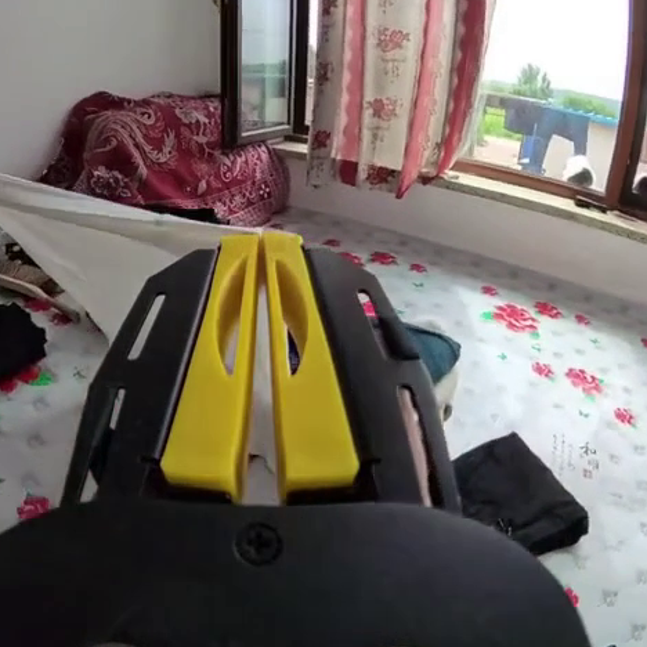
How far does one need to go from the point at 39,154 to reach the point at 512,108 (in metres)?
2.35

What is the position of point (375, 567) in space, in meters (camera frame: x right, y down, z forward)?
(0.009, 0.035, 0.052)

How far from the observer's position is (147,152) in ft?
4.71

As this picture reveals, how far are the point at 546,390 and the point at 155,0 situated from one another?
2458mm

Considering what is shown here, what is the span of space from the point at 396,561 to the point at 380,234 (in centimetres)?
211.6

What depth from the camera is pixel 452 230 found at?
195.5 centimetres

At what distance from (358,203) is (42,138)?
65.67 inches

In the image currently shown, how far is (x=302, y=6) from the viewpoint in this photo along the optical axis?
69.25 inches

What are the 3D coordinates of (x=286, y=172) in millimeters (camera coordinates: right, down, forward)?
(-194, -874, 2139)

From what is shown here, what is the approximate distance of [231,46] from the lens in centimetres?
148.0

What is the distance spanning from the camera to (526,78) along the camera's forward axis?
159.1cm

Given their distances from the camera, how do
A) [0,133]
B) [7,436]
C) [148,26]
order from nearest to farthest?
[7,436], [0,133], [148,26]

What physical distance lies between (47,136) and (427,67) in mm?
1819

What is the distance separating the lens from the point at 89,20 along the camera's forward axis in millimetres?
1182

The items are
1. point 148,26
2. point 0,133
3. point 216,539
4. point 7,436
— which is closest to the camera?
point 216,539

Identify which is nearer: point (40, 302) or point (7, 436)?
point (7, 436)

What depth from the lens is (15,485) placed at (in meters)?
0.63

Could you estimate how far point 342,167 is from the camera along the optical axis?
6.489 feet

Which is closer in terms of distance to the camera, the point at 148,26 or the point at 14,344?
the point at 14,344

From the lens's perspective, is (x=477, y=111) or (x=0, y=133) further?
(x=477, y=111)

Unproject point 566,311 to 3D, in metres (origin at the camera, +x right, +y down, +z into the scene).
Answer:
(1.112, -0.007, 1.644)

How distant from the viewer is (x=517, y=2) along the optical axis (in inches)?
53.68

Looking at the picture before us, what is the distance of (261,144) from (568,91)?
5.563 feet
